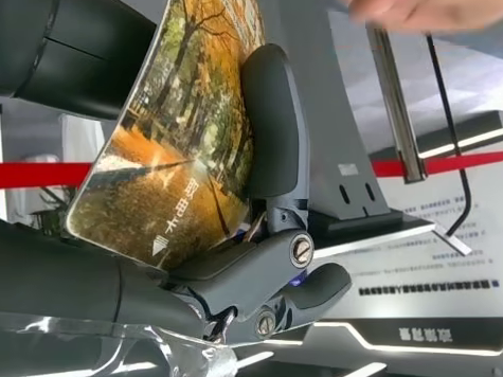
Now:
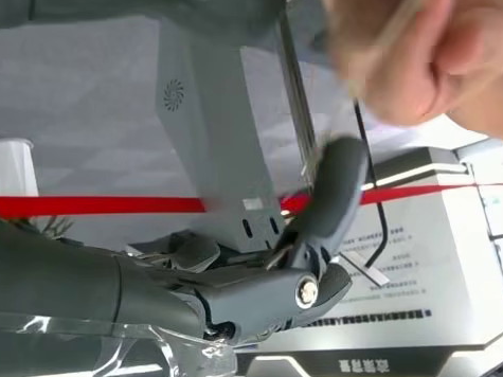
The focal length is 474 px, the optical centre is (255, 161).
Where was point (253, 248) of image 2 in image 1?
[352, 214]
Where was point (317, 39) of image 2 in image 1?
out of view
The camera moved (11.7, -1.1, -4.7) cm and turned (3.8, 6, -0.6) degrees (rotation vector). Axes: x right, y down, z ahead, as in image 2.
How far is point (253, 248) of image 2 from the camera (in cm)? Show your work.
Same point in image 1: (352, 214)
Lens distortion: small
Without the rotation = (352, 214) rotated by (-3.8, -6, 0.6) degrees = (301, 246)
Parallax in x = 301 - 253 = 48 px
Pixels from centre = 301 - 255 = 46 px
Depth = (focal length * move right - pixels from centre * move ahead) / parallax = (474 * 11.7 - 46 * (-4.7)) / 48 = (5545.8 - (-216.2)) / 48 = 5762 / 48 = 120.0 cm
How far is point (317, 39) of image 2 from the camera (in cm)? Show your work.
Same point in image 1: out of view, so can't triangulate
Depth by eye ≈ 254.1 cm
